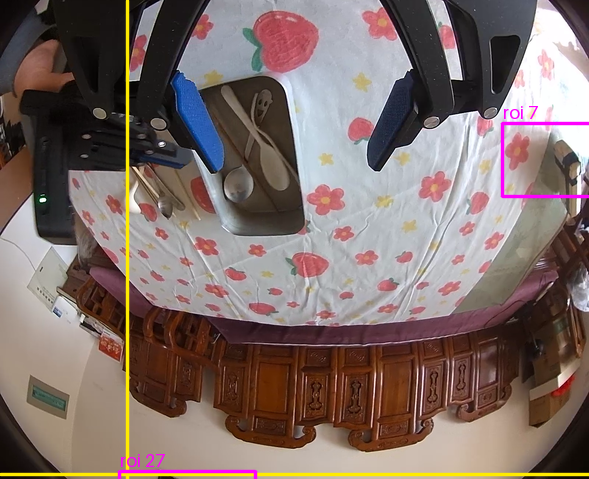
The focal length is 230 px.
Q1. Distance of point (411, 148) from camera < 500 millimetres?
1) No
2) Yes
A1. 2)

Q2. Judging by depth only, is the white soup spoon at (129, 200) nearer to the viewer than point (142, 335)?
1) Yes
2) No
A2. 1)

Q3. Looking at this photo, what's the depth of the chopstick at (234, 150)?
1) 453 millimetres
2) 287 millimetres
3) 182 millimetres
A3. 2)

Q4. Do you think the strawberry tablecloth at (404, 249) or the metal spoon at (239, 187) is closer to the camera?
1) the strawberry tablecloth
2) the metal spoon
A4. 2)

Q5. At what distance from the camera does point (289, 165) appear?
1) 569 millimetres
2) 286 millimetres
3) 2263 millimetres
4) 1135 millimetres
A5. 2)

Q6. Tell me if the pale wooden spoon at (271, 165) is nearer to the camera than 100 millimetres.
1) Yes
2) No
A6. 2)

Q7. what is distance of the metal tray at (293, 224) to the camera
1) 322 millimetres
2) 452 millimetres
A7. 1)

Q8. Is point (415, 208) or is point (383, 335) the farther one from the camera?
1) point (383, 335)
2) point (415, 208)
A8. 1)

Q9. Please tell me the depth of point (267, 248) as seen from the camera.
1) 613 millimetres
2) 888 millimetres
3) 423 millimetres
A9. 3)

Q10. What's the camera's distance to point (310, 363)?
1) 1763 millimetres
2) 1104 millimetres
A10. 2)

